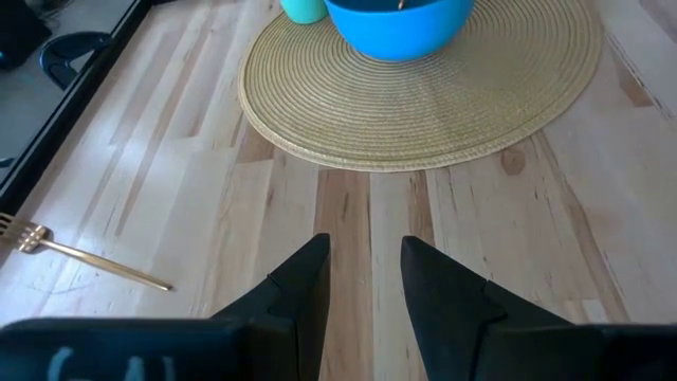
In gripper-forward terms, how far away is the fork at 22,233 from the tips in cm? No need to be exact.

20

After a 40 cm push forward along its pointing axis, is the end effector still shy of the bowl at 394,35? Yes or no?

No.

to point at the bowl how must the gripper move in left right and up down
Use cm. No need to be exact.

4 to the right; 9 up

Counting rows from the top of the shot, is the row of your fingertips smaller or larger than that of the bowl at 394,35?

Larger.

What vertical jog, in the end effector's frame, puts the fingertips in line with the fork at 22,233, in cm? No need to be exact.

9 down

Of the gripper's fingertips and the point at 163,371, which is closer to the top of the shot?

The gripper's fingertips.

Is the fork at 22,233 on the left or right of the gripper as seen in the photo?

left

